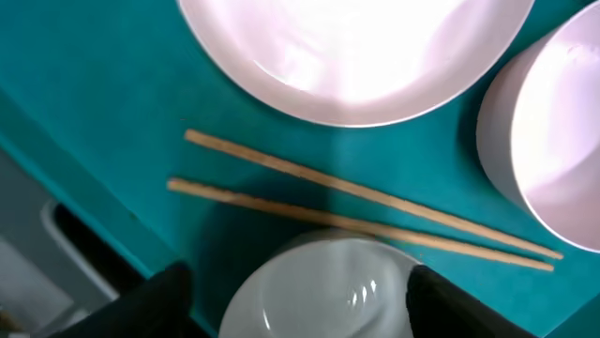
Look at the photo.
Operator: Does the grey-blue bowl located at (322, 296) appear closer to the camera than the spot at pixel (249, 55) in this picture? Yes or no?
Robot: no
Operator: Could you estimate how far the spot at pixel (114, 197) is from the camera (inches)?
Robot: Maybe 7.1in.
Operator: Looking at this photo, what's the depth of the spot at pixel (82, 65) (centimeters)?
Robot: 16.9cm or so.
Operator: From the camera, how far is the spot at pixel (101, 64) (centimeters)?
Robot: It's roughly 17.0cm from the lens.
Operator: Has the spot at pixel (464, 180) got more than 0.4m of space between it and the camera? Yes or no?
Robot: no
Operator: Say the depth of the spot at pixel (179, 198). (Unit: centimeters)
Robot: 18.2cm.
